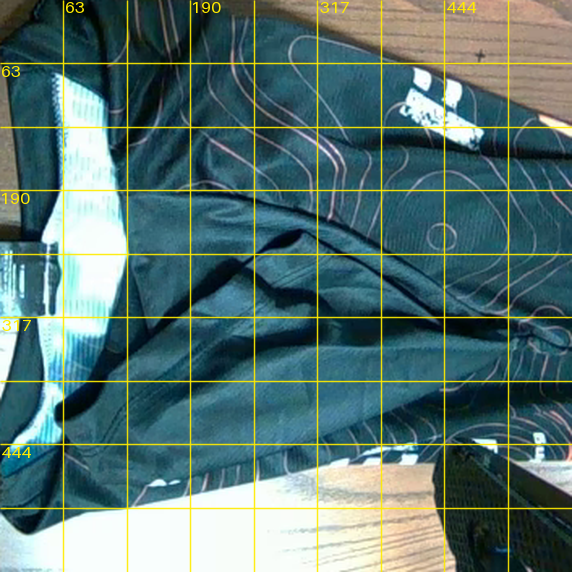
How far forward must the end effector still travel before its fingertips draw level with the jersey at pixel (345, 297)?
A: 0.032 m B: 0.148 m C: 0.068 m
B
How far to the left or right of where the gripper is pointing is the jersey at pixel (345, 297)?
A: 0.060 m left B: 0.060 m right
B
